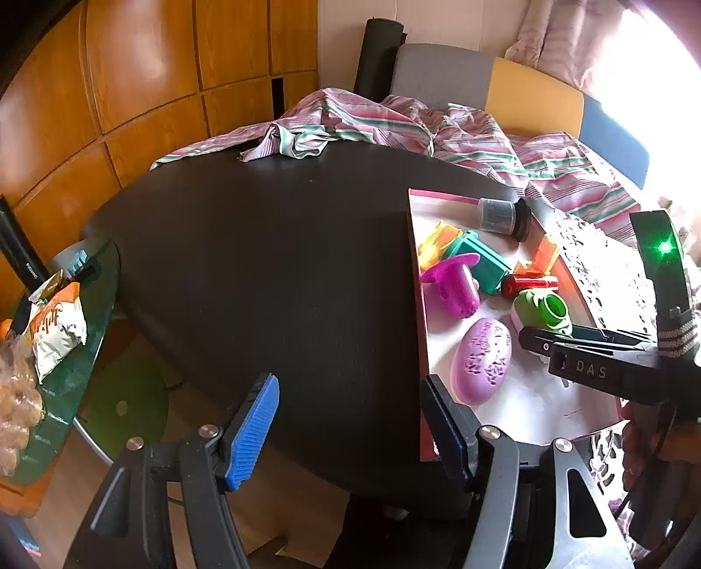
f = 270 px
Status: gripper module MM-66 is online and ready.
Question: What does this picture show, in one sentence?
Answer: A robot or hand-held gripper reaches over a dark table where a shallow pink-edged box holds an assortment of colourful small objects.

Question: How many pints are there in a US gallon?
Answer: 8 pints

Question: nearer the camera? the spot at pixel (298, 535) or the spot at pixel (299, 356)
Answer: Closer: the spot at pixel (299, 356)

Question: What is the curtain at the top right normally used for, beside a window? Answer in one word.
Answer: Shading

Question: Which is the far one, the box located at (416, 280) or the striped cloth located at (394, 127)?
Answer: The striped cloth, I'd say.

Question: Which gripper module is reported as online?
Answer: MM-66

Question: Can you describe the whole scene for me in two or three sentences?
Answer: A large dark table fills the middle of the room, with a striped cloth bunched along its far edge and an open box of colourful plastic items on the right. Black gripper parts come in from the bottom and the right, one of them with a bright blue pad. Behind are glossy wooden panels, a cushioned back in grey, yellow and blue, and a curtain beside a bright window, while a green surface with packaged items sits on the left.

